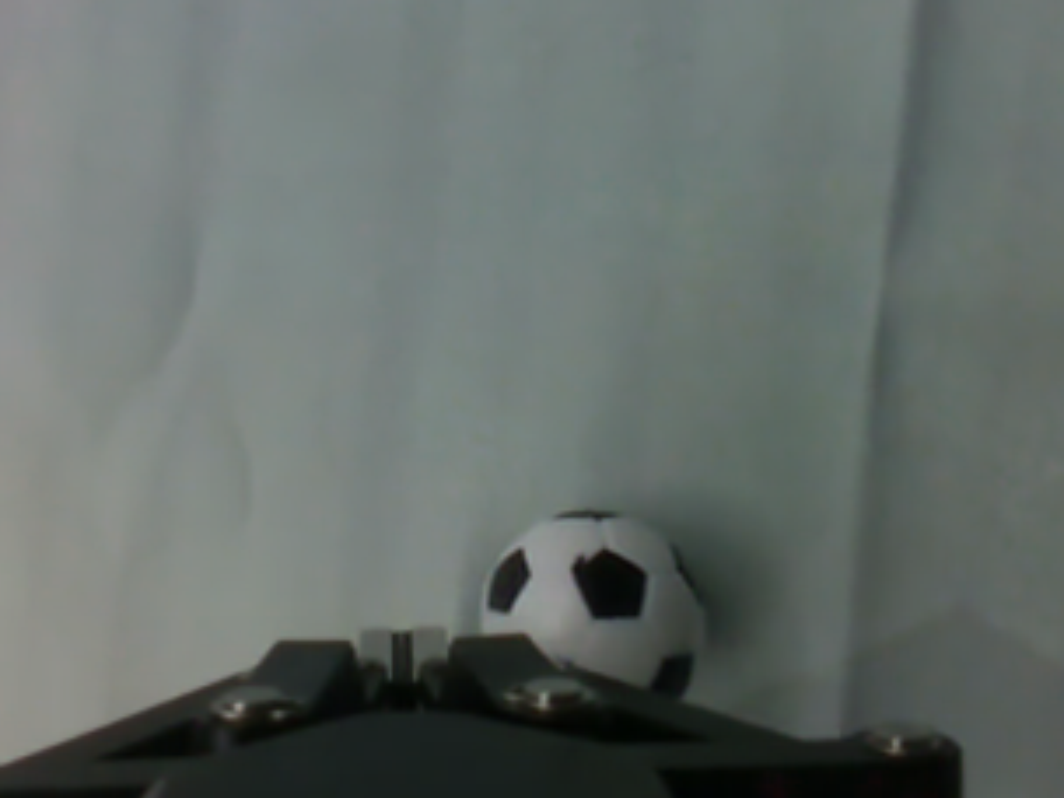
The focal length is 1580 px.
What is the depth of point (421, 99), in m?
0.267
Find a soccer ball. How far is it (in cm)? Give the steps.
Position in the image: (586, 589)
Edges: (499, 561), (700, 622)
Size in pixels = sqrt((700 - 499)**2 + (622 - 561)**2) = 210 px
True size ~ 3.2 cm
Depth = focal length * true size / size in pixels = 1580 * 3.2 / 210 = 24.1 cm
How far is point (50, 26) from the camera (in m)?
0.276
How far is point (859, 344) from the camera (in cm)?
25.7
